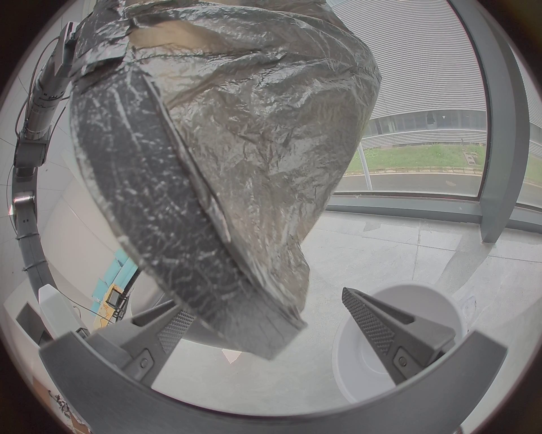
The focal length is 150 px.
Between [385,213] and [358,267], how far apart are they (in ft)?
0.85

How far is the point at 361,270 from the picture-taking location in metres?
0.44

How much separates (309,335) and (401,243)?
445 millimetres

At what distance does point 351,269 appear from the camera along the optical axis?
470 millimetres

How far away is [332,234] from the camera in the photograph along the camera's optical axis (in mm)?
624

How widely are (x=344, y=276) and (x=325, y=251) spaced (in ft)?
0.46

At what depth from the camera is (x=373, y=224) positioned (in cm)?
52.8

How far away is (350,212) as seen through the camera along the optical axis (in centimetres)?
63.8

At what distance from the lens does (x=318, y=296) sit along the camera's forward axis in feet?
1.54

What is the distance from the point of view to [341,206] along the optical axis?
65.3 cm

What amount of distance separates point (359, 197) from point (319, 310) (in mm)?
503

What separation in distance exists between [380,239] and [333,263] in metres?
0.20

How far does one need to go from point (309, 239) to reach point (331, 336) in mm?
418

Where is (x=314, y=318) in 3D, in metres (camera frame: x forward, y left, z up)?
(0.423, -0.148, -0.335)

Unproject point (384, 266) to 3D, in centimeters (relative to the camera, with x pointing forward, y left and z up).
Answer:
(40.1, -38.3, -16.0)

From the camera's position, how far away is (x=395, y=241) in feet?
1.40

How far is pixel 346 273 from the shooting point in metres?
0.47

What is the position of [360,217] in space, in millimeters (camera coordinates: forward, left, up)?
(588, -396, 2)
